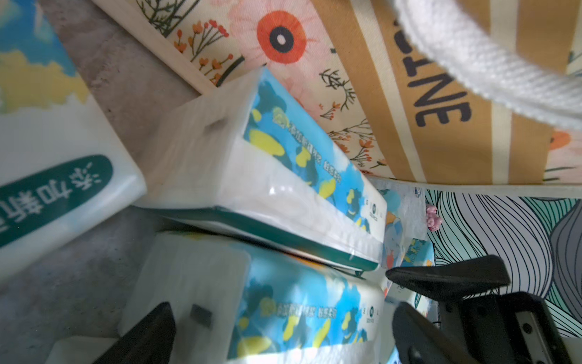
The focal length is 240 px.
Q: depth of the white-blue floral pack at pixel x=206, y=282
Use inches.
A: 3.7 in
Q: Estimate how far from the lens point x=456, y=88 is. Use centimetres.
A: 13.4 cm
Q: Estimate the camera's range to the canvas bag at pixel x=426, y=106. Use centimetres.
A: 15.0 cm
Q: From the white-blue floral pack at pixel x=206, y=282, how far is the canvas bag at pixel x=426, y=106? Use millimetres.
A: 155 mm
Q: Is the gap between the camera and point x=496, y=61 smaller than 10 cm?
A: Yep
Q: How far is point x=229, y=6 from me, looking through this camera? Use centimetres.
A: 12.8 cm
